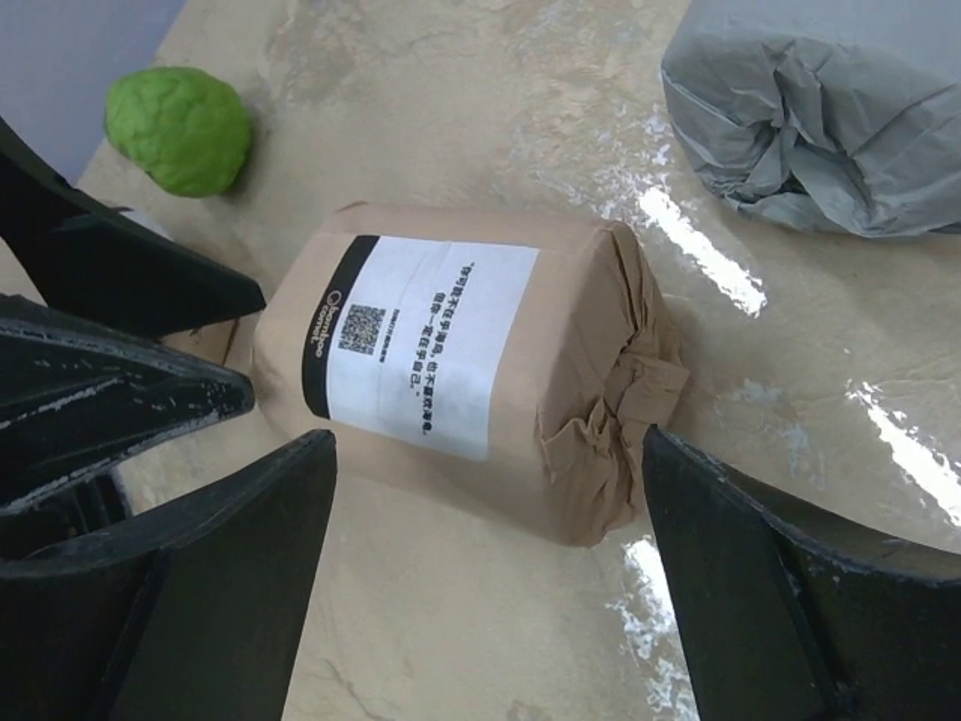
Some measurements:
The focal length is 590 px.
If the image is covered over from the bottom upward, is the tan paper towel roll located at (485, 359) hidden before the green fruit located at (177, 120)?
yes

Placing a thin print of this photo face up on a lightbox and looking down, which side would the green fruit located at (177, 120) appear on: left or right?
left

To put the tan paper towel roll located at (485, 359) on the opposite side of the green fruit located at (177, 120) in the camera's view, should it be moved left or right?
left

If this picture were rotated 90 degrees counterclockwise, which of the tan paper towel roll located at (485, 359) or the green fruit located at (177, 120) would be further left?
the green fruit

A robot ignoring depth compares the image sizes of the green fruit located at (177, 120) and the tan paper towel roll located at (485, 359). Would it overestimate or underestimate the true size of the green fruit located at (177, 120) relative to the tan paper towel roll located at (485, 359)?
underestimate

